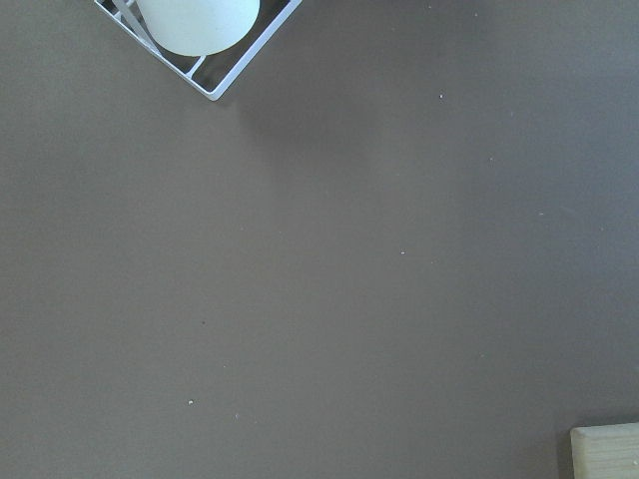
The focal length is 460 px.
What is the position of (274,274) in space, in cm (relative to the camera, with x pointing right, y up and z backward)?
(-3.7, -2.6, -37.0)

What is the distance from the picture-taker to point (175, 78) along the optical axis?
0.382 m

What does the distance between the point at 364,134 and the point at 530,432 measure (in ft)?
0.886

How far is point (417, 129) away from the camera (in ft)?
1.248

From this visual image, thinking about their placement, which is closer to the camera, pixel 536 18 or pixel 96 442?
pixel 96 442

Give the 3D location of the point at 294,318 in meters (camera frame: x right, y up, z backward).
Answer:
(-0.020, -0.061, -0.367)

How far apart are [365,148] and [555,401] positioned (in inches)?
9.87

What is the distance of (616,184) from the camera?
0.378m

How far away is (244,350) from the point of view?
36.5cm

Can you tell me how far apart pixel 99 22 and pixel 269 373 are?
12.65 inches

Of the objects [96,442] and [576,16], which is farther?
[576,16]

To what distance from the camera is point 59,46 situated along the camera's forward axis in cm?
38.4

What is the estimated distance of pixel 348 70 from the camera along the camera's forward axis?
384 mm

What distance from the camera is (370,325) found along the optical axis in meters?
0.367

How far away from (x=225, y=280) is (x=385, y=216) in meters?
0.139

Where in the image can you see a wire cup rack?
(214, 77)

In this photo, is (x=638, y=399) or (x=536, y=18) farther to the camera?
(x=536, y=18)

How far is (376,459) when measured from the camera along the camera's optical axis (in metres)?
0.359
